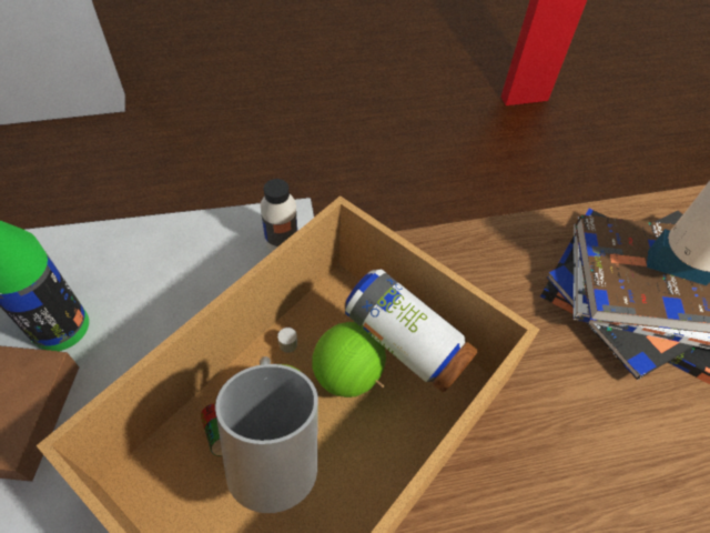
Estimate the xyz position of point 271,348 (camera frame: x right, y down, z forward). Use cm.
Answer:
(-9.8, 9.5, 65.5)

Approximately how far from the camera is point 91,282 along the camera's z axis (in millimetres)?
702

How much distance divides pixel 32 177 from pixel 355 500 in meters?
1.757

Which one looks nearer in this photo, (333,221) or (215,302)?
(215,302)

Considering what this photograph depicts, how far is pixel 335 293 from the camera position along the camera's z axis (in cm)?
70.2

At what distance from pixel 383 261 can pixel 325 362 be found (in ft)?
0.471

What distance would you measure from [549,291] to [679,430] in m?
0.205

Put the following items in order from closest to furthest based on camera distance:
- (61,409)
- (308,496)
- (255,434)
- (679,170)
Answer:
(255,434)
(308,496)
(61,409)
(679,170)

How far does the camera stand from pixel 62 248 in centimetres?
73.1

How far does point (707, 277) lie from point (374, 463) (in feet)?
1.421

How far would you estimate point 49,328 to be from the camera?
608 mm

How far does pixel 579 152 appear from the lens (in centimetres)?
202.6

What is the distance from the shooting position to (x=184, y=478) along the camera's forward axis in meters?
0.567

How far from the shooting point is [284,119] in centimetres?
207.0

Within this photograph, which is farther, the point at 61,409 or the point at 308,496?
the point at 61,409

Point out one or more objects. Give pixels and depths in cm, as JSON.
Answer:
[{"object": "jar", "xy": [408, 329], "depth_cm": 54.7}, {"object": "cap", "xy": [287, 340], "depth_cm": 63.8}, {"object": "bottle", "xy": [277, 213], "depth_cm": 67.9}, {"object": "mug", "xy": [266, 416], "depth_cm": 51.6}]

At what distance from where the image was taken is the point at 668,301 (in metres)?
0.640

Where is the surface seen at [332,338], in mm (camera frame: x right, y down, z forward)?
(-24, 74, 581)
